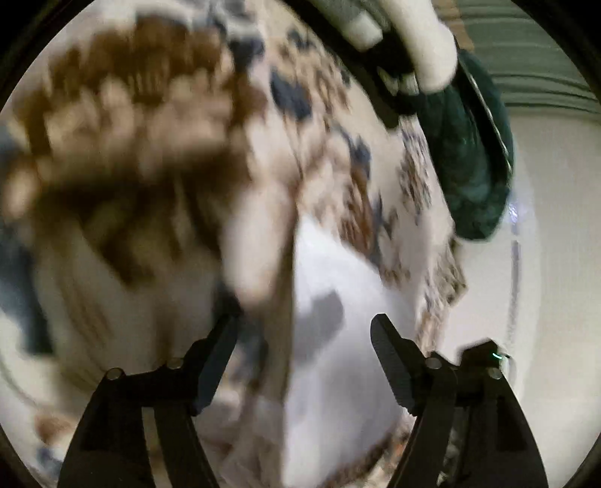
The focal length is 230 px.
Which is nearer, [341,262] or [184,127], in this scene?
[184,127]

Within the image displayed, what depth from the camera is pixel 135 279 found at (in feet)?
0.231

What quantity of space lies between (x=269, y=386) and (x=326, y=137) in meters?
0.175

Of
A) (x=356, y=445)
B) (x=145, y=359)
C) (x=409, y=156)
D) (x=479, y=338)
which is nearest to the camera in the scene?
(x=145, y=359)

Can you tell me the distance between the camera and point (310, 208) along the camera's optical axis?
145mm

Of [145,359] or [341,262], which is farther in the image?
[341,262]

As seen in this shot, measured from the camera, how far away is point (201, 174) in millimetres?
89

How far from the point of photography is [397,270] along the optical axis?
0.922 feet

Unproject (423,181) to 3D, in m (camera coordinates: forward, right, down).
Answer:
(0.381, 0.234, -0.141)

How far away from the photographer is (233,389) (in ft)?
0.346

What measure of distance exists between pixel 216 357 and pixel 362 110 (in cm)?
24.8

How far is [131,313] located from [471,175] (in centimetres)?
62.5

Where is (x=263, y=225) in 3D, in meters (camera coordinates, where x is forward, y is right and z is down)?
(0.117, -0.020, -0.015)

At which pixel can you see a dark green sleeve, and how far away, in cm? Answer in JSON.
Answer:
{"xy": [472, 158], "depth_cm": 39.1}

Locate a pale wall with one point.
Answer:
(555,263)

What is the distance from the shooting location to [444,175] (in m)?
0.467

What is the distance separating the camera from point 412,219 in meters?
0.327

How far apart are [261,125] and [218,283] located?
0.085 m

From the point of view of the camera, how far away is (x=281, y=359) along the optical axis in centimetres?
12.9
